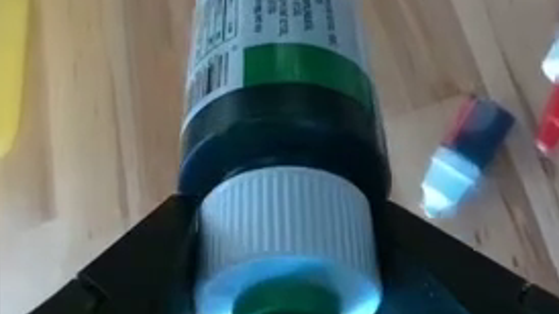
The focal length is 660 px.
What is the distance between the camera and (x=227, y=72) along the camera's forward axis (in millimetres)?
111

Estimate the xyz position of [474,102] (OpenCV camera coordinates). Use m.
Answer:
(0.073, -0.021, 0.255)

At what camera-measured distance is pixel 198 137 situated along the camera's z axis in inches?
4.15

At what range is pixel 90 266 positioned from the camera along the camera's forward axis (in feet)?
0.25

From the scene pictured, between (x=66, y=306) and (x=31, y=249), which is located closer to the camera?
(x=66, y=306)

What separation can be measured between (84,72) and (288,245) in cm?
30.8

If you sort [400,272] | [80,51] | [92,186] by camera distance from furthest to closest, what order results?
[80,51] → [92,186] → [400,272]

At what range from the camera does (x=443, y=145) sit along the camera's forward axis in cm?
25.6

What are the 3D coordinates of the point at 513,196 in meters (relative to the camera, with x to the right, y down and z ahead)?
(0.087, 0.015, 0.256)

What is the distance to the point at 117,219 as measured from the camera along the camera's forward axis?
1.092 feet

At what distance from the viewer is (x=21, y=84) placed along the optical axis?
0.38 m

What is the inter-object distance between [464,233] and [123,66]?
0.20 m

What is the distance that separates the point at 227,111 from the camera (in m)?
0.10

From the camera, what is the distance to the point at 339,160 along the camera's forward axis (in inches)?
4.07

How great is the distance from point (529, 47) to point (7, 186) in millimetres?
283

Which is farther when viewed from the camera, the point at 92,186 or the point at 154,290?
the point at 92,186

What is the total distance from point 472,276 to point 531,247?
7.24 inches

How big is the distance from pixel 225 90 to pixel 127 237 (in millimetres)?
33

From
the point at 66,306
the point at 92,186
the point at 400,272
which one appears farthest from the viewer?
the point at 92,186

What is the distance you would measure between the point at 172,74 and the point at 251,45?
0.772 feet

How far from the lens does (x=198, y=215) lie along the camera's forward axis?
9.7 centimetres

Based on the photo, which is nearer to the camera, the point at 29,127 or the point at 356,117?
the point at 356,117

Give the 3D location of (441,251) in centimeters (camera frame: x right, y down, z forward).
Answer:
(2.0, 1.2, 8.7)
